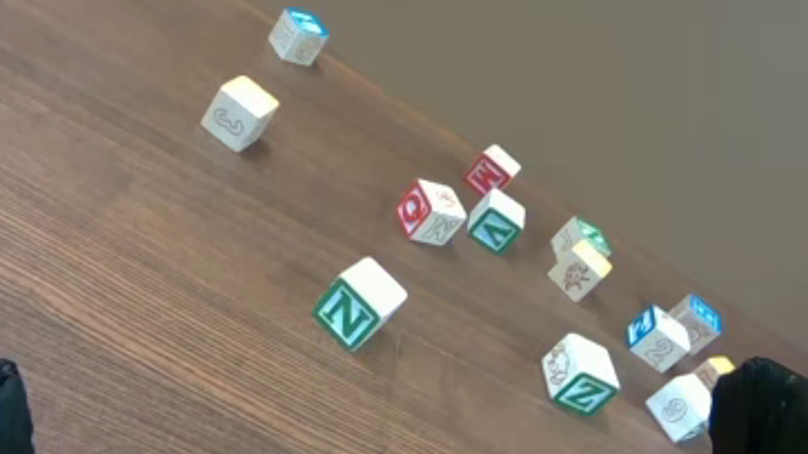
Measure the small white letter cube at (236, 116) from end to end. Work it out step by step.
Physical size ≈ 4.0 cm
Edge pixels: (219, 139), (260, 87)
Apparent size = √((260 - 219)² + (139 - 87)²) = 66 px
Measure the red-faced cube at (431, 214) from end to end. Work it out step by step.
Physical size ≈ 3.9 cm
Edge pixels: (407, 194), (454, 232)
Apparent size = √((454 - 407)² + (232 - 194)²) = 60 px
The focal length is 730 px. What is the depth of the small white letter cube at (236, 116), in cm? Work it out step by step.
Depth = focal length · physical size / apparent size = 730 · 4.0 / 66 = 44.2 cm
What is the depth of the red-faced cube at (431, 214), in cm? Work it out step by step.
Depth = focal length · physical size / apparent size = 730 · 3.9 / 60 = 47.5 cm
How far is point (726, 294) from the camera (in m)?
0.697
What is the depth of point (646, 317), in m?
0.528
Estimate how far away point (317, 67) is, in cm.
58.6
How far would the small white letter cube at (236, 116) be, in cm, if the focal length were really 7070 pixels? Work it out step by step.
Depth = focal length · physical size / apparent size = 7070 · 4.0 / 66 = 428.5 cm
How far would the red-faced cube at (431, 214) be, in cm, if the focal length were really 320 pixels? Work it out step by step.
Depth = focal length · physical size / apparent size = 320 · 3.9 / 60 = 20.8 cm
